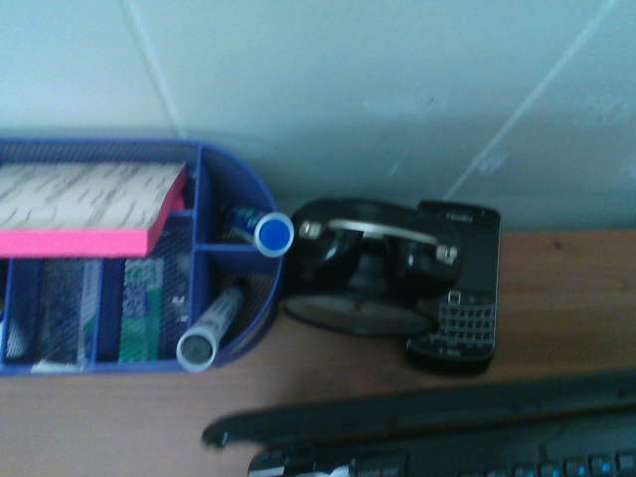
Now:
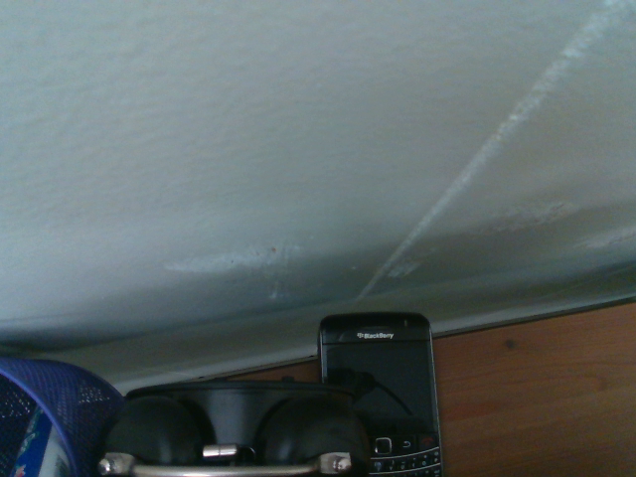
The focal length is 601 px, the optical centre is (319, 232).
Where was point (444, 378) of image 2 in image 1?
[504, 261]
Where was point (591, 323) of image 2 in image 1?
[624, 240]
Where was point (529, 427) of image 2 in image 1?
[563, 308]
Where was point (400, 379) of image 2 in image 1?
[473, 252]
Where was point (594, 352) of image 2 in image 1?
[623, 262]
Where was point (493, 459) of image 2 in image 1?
[532, 325]
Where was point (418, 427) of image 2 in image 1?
[482, 288]
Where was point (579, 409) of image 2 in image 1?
[604, 302]
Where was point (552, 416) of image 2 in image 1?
[582, 303]
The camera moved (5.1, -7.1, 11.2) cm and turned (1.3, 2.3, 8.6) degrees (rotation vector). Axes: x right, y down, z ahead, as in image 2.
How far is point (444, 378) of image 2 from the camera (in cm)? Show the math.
Match in image 1: (504, 261)
Lens distortion: small
Without the rotation = (504, 261) rotated by (-1.3, -2.3, -8.6) degrees = (481, 248)
Disparity in y = 248 - 378 = -130 px
Pixels from centre = 248 - 232 = 16 px
Depth = (focal length · move down - pixels from centre · move ahead) / disparity = (601 · (-7.1) - 16 · 11.2) / (-130) = (-4267.1 - 179.2) / (-130) = -4446.3 / (-130) = 34.2 cm
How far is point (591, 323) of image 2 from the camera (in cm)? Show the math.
Match in image 1: (624, 240)
Lens distortion: small
Without the rotation = (624, 240) rotated by (-1.3, -2.3, -8.6) degrees = (593, 210)
Disparity in y = 210 - 323 = -113 px
Pixels from centre = 210 - 232 = -22 px
Depth = (focal length · move down - pixels from centre · move ahead) / disparity = (601 · (-7.1) - (-22) · 11.2) / (-113) = (-4267.1 - (-246.4)) / (-113) = -4020.7 / (-113) = 35.6 cm
